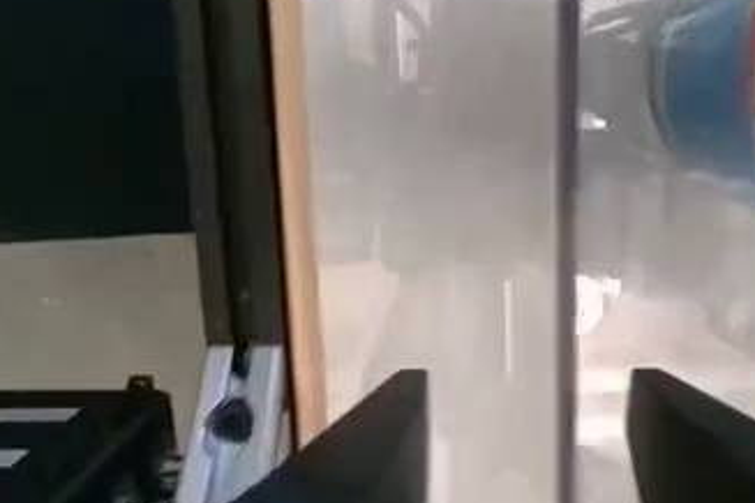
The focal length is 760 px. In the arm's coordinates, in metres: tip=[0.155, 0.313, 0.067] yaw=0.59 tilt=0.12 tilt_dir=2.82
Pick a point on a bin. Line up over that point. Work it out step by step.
Bin: pixel (569, 201)
Where the gripper would land: (535, 247)
Offset right in the picture: about 0.008 m
Offset up in the picture: about 0.012 m
Picture right, in the arm's axes = (cos(yaw), sin(yaw)) = (cos(0.59), sin(0.59)) = (0.831, 0.556)
Picture up, in the arm's axes = (-sin(yaw), cos(yaw)) = (-0.556, 0.831)
Move = offset right * picture right + offset up * picture up = 0.008 * (0.831, 0.556) + 0.012 * (-0.556, 0.831) = (0.000, 0.014) m
Goal = tip + move = (0.155, 0.313) + (0.000, 0.014) = (0.155, 0.327) m
Distance to move = sqrt(0.000^2 + 0.014^2) = 0.014 m
Lined up before moving (within 0.02 m)? 0.014 < 0.02, so yes
